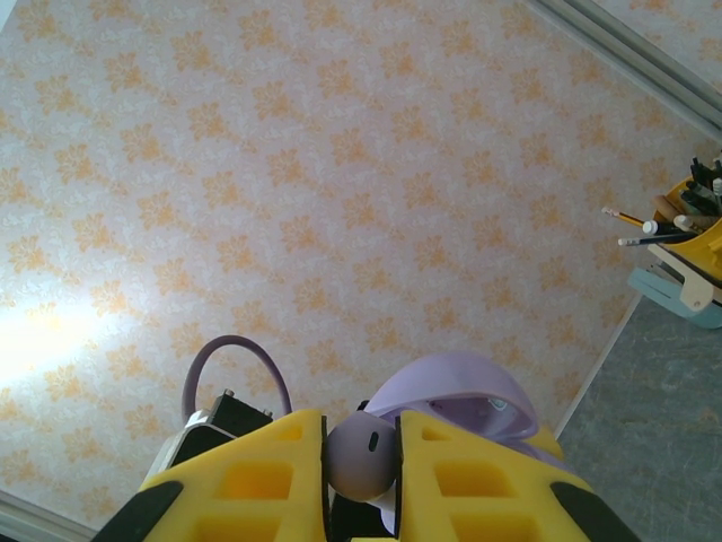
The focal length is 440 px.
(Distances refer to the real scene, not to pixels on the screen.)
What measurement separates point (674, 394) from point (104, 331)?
73.6cm

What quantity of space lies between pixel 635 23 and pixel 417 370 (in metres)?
0.72

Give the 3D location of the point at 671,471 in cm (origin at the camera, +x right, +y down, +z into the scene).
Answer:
(32.0, 21.3, 45.6)

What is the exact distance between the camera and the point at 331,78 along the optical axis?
0.62 m

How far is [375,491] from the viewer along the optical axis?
8.6 centimetres

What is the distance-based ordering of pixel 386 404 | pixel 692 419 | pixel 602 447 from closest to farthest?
pixel 386 404, pixel 692 419, pixel 602 447

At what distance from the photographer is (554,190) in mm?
672

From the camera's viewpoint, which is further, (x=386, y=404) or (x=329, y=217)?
(x=329, y=217)

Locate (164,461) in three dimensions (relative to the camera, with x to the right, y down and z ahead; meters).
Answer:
(-0.065, 0.062, 0.140)

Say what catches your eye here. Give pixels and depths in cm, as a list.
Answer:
- lilac earbud [361, 451]: 8.6 cm
- open case lid [463, 401]: 9.9 cm

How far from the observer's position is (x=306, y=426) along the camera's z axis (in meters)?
0.08

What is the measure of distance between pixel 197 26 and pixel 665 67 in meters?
0.67

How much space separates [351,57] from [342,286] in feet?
1.08

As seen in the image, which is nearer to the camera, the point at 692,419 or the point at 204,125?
the point at 692,419

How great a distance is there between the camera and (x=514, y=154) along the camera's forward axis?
660 millimetres

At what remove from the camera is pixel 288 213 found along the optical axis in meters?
0.64

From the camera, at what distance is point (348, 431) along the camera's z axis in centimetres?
8.8

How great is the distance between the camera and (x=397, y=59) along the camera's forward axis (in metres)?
0.63
